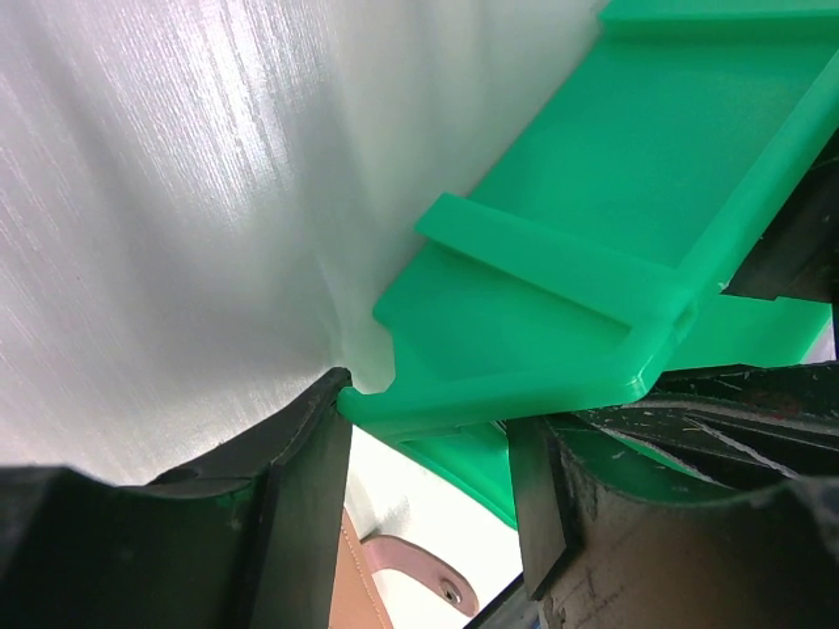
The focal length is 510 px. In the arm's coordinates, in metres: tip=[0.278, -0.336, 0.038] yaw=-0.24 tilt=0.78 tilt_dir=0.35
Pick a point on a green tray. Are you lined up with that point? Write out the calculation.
Green tray: pixel (560, 285)
Spot straight below the gripper: (429, 381)
Gap right in the image ≈ 0.009 m
Gap up in the image ≈ 0.039 m
Image right, in the arm's axes = (cos(yaw), sin(yaw)) = (cos(-0.24), sin(-0.24)) = (0.971, -0.238)
Image up, in the arm's axes = (-sin(yaw), cos(yaw)) = (0.238, 0.971)
Move = gap right · image right + gap up · image up = 0.009 · (0.971, -0.238) + 0.039 · (0.238, 0.971) = (0.018, 0.036) m
Target = tip + move = (0.278, -0.336) + (0.018, 0.036) = (0.296, -0.300) m
Distance to move = √(0.018² + 0.036²) = 0.040 m
Lined up (within 0.02 m)? 0.040 ≥ 0.02, so no
